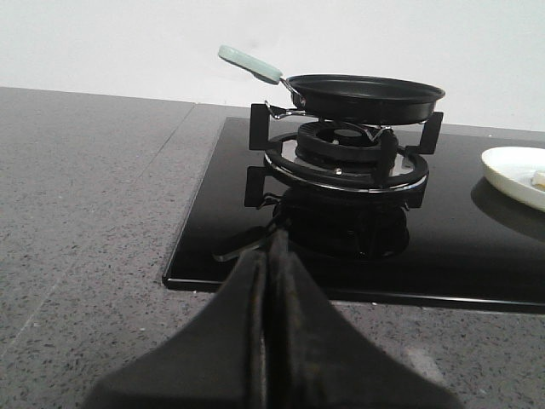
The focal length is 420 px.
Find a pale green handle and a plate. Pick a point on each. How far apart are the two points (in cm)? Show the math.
Pale green handle: at (264, 72), depth ≈ 39.2 cm
Plate: at (512, 166), depth ≈ 48.5 cm
Difference in the image plane ≈ 29.6 cm
Depth difference = 48.5 − 39.2 = 9.3 cm
Distance = √(difference in the image plane² + depth difference²) = √(29.6² + 9.3²) = 31.0 cm
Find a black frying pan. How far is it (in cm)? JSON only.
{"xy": [349, 98], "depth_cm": 37.6}
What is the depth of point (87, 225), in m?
0.310
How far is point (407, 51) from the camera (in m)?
0.693
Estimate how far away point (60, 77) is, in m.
0.699
